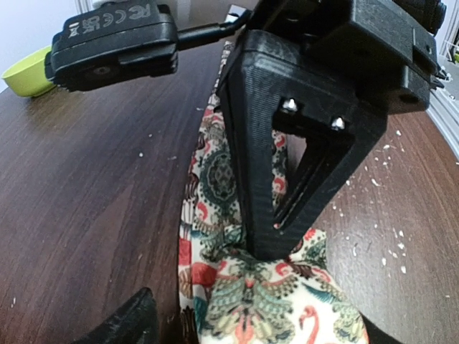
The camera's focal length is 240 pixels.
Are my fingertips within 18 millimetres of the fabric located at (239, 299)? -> No.
